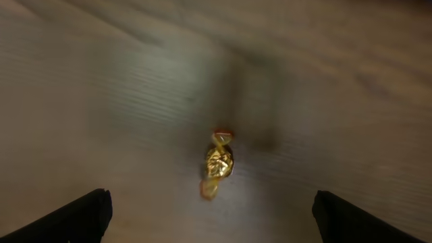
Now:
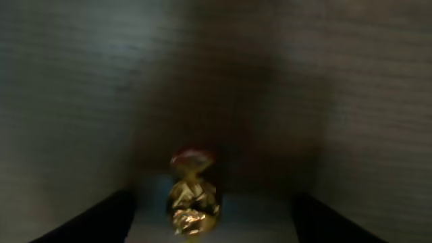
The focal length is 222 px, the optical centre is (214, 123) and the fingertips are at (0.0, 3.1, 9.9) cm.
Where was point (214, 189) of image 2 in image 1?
[230, 154]
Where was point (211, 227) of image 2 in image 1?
[227, 173]
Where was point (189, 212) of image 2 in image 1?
[218, 161]
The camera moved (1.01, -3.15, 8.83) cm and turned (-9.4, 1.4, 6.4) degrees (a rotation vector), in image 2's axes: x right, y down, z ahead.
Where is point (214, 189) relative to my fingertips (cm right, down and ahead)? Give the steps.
Same point in image 1: (230, 154)
Lens distortion: small
Without the rotation = (230, 154) rotated by (9.4, -1.4, -6.4) degrees = (226, 116)
Disparity in y = 116 - 189 = -73 px
Pixels from centre = 116 - 123 = -7 px
Depth = (focal length * move down - pixels from centre * move ahead) / disparity = (222 * (-3.15) - (-7) * 8.83) / (-73) = (-699.3 - (-61.81)) / (-73) = -637.49 / (-73) = 8.7 cm
Right of the camera = (x - centre x) * depth / focal length = (214 - 214) * 8.7 / 222 = 0.0 cm
Down from the camera = (y - centre y) * depth / focal length = (189 - 123) * 8.7 / 222 = 2.6 cm
Offset = (right, down, depth) - fingertips = (0.0, 2.6, 8.7) - (0.0, 3.1, 9.9) = (0.0, -0.5, -1.2) cm
Would closing now pinch that exact spot? yes
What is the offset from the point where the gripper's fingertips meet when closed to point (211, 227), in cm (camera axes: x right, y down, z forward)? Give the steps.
Same point in image 1: (227, 173)
Lens distortion: small
Without the rotation = (227, 173) rotated by (9.4, -1.4, -6.4) degrees = (225, 134)
Disparity in y = 134 - 227 = -93 px
Pixels from centre = 134 - 123 = 11 px
Depth = (focal length * move down - pixels from centre * move ahead) / disparity = (222 * (-3.15) - 11 * 8.83) / (-93) = (-699.3 - 97.13) / (-93) = -796.43 / (-93) = 8.6 cm
Right of the camera = (x - centre x) * depth / focal length = (211 - 214) * 8.6 / 222 = -0.1 cm
Down from the camera = (y - centre y) * depth / focal length = (227 - 123) * 8.6 / 222 = 4.0 cm
Offset = (right, down, depth) - fingertips = (-0.1, 4.0, 8.6) - (0.0, 3.1, 9.9) = (-0.1, 0.9, -1.3) cm
Would closing now pinch that exact spot? yes
